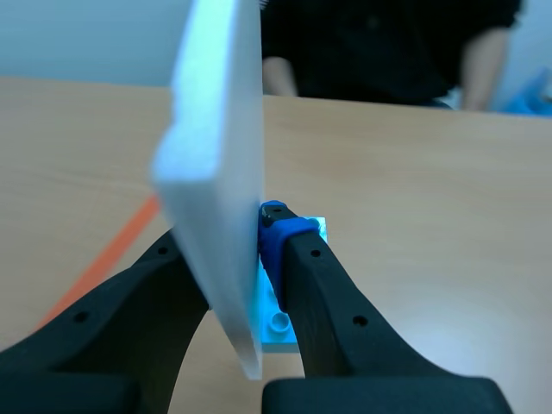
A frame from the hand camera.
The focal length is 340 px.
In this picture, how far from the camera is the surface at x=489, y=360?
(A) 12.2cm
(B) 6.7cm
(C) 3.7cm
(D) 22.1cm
(D)
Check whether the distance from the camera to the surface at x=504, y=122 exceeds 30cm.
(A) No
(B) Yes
(B)
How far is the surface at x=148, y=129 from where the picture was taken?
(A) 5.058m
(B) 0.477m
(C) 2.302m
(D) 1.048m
(B)
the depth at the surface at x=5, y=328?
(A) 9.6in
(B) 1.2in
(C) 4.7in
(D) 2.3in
(A)
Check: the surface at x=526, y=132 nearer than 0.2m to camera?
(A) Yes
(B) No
(B)
